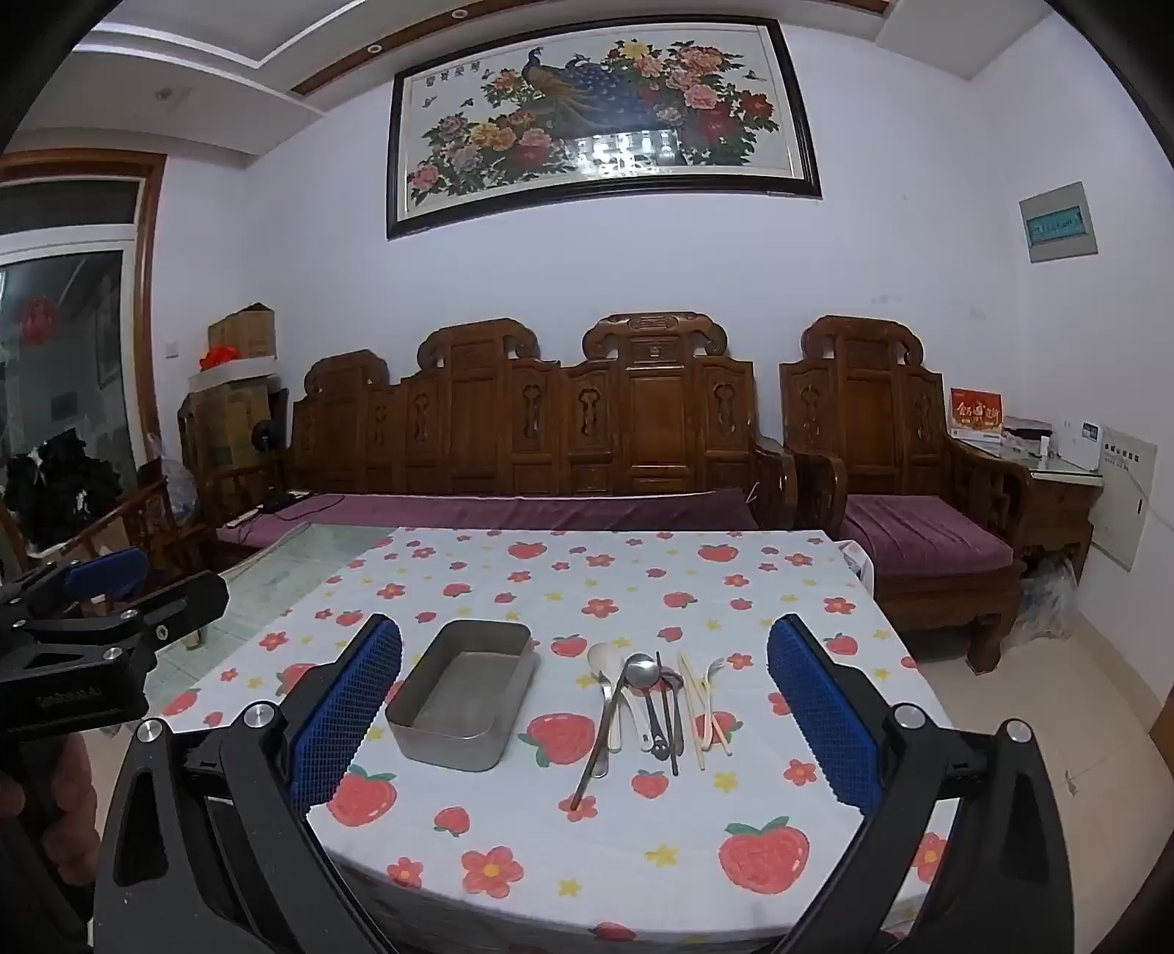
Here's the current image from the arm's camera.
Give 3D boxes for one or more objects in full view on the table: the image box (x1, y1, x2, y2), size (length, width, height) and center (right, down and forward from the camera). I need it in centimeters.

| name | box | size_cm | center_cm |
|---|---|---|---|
| gray metal tray | [385, 620, 539, 771] | [21.7, 14.5, 5.4] | [-14.0, 24.4, 47.0] |

